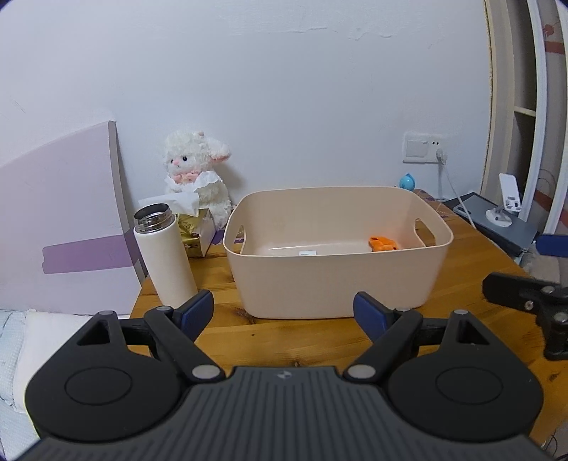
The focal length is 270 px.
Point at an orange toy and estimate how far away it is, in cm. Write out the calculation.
Location: (382, 244)
Edge pixels: (368, 244), (397, 244)
Size in the image = 397 - 368 = 29 px
True size ≈ 5.2 cm
Distance from the camera = focal length · true size / size in the image = 270 · 5.2 / 29 = 48.4 cm
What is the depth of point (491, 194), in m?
0.77
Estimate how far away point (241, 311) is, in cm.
35.8
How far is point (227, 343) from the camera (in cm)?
30.7
